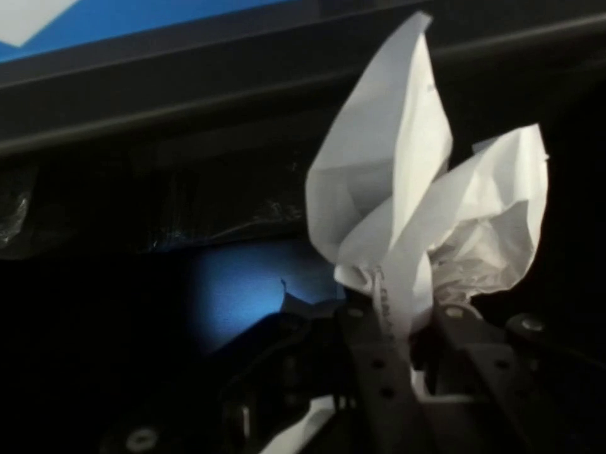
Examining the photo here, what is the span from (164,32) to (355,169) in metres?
0.065

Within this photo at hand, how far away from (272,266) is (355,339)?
516 millimetres

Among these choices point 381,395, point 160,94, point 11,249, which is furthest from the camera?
point 11,249

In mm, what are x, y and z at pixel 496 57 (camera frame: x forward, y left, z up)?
(121, -50, 44)

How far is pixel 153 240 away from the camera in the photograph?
0.528 meters

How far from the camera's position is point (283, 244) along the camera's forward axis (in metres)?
0.617

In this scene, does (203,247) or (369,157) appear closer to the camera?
(369,157)

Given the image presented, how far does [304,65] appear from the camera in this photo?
0.396 feet

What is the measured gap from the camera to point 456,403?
0.316 ft

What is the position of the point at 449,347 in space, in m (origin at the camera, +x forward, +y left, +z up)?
(0.121, -0.038, -0.031)

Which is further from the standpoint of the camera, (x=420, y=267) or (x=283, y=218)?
(x=283, y=218)

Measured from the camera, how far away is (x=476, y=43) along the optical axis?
0.386ft

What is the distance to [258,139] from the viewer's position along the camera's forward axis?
516 mm

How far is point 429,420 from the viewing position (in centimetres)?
8.1

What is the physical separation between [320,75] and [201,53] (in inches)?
1.27

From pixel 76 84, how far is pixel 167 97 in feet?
0.085

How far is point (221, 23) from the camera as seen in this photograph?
123 mm
